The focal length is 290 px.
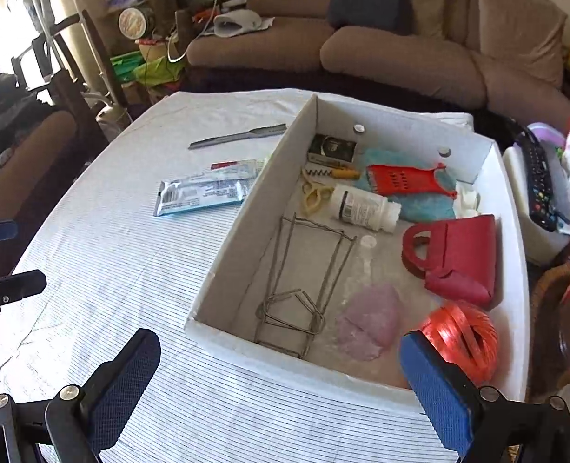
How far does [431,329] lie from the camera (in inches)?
9.06

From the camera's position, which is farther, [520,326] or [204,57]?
[204,57]

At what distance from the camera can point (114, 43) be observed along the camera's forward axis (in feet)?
4.50

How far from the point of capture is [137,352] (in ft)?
0.27

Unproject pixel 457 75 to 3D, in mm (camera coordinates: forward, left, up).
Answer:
(784, -621, 574)

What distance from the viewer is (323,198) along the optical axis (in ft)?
1.39

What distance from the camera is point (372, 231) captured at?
384 mm

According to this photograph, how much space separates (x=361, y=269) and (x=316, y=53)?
0.92 metres

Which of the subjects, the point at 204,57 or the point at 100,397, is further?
the point at 204,57

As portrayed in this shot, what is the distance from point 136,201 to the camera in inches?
18.31

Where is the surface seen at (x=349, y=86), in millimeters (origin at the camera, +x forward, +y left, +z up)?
(965, -244, 549)

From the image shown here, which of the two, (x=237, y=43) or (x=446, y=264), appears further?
(x=237, y=43)

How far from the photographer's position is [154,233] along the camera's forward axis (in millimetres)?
418

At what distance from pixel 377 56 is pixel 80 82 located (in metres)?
1.53

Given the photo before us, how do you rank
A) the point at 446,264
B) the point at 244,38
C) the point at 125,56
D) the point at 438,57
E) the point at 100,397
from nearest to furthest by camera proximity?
the point at 100,397 < the point at 446,264 < the point at 438,57 < the point at 244,38 < the point at 125,56

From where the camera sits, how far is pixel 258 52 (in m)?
0.97

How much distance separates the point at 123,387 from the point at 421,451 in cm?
31.3

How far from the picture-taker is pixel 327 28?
1.05 m

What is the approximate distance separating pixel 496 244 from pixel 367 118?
272 mm

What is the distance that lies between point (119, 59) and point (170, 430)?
77.00 inches

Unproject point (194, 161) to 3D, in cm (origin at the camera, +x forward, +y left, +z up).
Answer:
(51.3, 17.0, 13.4)

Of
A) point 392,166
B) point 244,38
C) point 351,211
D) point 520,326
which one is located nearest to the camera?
point 520,326

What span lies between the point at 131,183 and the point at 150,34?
1.46 metres
